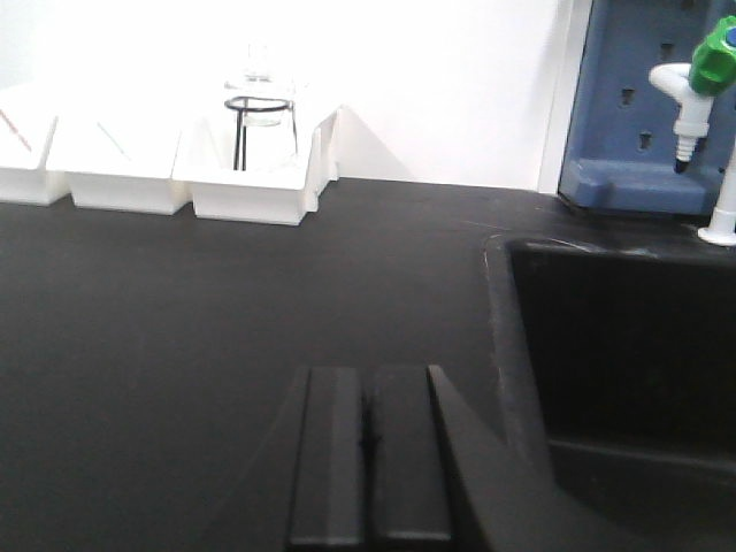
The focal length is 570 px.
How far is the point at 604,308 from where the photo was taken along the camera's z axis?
2.167ft

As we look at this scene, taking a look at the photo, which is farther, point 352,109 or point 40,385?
point 352,109

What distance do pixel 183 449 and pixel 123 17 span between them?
720mm

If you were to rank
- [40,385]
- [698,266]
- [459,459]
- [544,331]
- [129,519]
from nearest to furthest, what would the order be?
1. [459,459]
2. [129,519]
3. [40,385]
4. [698,266]
5. [544,331]

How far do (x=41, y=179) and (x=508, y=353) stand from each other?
0.603 m

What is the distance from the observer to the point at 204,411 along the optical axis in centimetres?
38.1

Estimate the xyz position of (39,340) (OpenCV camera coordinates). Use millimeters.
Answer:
(-259, 65, 454)

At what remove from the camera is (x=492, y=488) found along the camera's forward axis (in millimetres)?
77

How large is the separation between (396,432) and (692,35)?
78.7 centimetres

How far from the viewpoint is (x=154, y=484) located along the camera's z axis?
32.3 cm

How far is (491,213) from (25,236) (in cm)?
55.9

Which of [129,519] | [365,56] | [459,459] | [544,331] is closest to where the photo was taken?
[459,459]

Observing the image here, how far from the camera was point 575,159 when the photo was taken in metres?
0.789

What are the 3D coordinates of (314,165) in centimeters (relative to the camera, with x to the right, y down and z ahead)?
(-6.5, -11.7, 71.0)

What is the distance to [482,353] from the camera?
1.472ft

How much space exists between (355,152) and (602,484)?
0.560 m

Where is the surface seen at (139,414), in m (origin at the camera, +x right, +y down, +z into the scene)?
(-0.149, 0.103, 0.376)

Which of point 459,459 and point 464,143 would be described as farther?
point 464,143

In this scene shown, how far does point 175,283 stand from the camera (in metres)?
0.547

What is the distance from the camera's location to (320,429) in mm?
94

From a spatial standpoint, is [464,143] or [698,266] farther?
[464,143]

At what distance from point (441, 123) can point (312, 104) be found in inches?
7.54

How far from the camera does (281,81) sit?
0.700 metres
